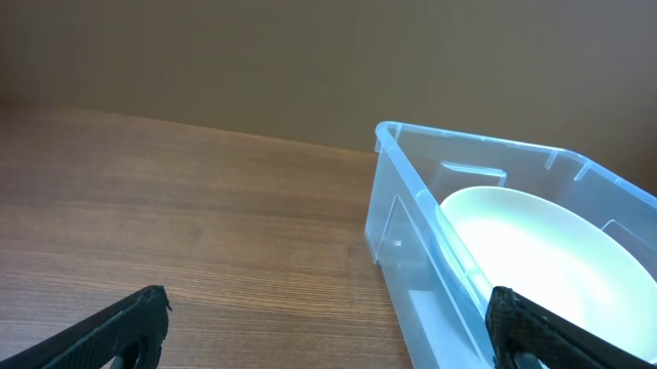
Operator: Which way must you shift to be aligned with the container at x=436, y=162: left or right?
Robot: right
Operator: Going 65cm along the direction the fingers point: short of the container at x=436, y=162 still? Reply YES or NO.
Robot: NO.
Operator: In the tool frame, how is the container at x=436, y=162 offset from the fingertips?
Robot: 12.9cm right, 7.9cm down and 30.1cm forward.
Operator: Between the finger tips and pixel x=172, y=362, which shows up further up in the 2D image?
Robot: The finger tips.
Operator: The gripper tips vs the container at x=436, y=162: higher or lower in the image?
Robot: Lower.
